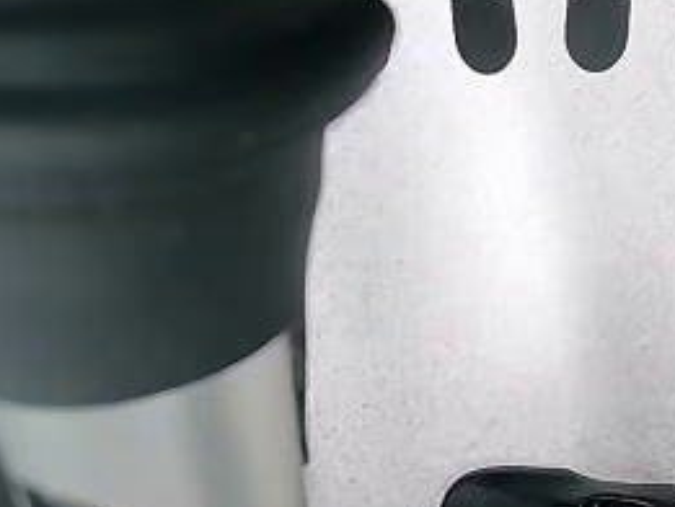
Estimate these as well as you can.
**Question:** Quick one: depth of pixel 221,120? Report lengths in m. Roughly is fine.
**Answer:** 0.07 meters.

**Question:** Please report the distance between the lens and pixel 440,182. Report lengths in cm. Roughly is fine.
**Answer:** 59 centimeters.

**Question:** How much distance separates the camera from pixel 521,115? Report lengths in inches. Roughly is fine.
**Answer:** 23 inches.

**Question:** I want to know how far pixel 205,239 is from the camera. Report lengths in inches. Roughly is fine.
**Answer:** 4 inches.

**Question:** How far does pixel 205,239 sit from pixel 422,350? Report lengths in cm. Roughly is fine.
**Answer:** 50 centimeters.

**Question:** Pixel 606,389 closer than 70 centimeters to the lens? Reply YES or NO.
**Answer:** YES.

